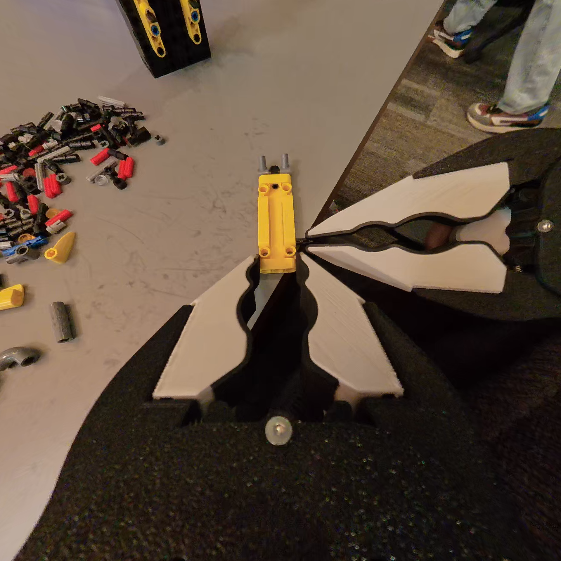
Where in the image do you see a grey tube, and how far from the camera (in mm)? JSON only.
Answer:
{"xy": [62, 321], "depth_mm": 136}

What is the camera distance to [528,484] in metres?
0.10

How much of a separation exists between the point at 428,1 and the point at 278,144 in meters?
0.25

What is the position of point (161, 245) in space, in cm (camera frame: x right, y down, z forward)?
(-8.0, -2.3, 15.8)

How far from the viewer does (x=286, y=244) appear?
15.1cm

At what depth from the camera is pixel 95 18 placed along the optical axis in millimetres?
231

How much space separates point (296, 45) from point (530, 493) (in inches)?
13.74

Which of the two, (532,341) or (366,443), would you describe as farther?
(532,341)

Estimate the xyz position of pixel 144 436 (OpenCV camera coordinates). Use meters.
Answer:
(-0.031, 0.036, 0.054)

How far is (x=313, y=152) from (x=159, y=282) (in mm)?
149

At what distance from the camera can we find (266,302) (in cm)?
14.7

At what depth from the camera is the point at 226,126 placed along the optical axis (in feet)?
0.63

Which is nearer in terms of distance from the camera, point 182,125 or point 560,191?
point 560,191

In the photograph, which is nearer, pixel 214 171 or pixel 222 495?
pixel 222 495

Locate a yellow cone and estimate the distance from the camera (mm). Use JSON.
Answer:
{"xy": [60, 247], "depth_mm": 150}

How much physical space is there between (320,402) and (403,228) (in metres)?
0.13

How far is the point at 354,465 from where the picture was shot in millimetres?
47

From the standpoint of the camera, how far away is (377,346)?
7.6cm

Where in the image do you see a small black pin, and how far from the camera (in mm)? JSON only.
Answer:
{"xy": [302, 241], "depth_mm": 155}

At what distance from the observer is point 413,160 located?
111.5 cm
